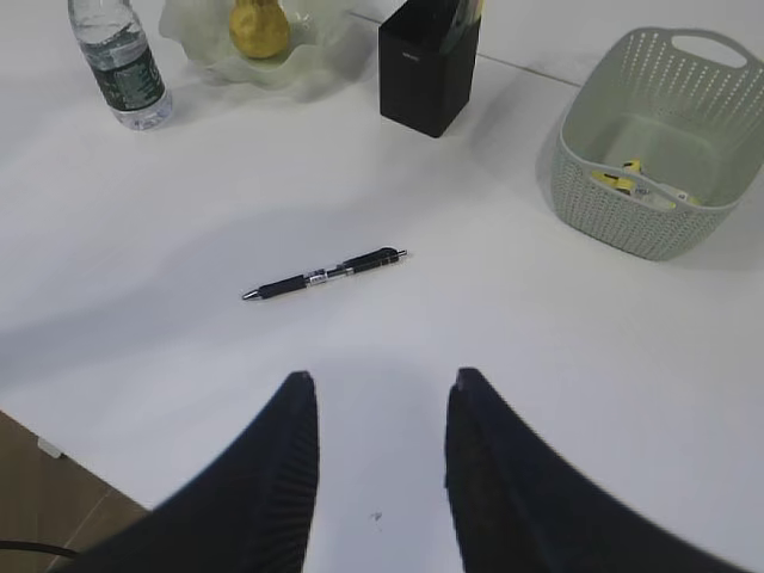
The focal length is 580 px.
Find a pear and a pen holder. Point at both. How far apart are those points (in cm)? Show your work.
Pear: at (258, 24), depth ~ 64.8 cm
Pen holder: at (425, 84), depth ~ 56.6 cm
Gap across the image ~ 19.9 cm
Depth gap = 64.8 - 56.6 = 8.2 cm
Straight-line distance = sqrt(gap across the image**2 + depth gap**2) = sqrt(19.9**2 + 8.2**2) = 21.5 cm
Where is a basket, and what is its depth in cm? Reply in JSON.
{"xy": [659, 155], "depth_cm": 59.1}
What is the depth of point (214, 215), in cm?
55.9
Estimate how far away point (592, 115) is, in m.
0.575
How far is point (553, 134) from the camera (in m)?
0.612
